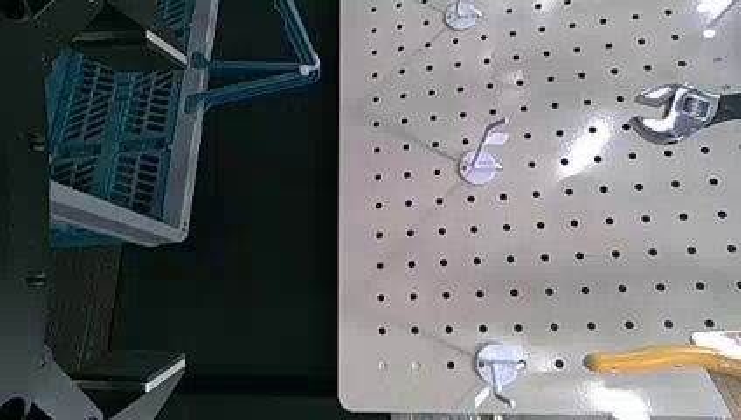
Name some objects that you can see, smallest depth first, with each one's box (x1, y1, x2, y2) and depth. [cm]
1. yellow handled tool: [584, 331, 741, 378]; 21.6 cm
2. adjustable wrench: [631, 84, 741, 145]; 25.0 cm
3. white hook: [475, 343, 526, 408]; 30.8 cm
4. blue plastic crate: [47, 0, 194, 247]; 33.8 cm
5. white pegboard: [339, 0, 741, 416]; 34.9 cm
6. white hook: [458, 117, 509, 186]; 35.3 cm

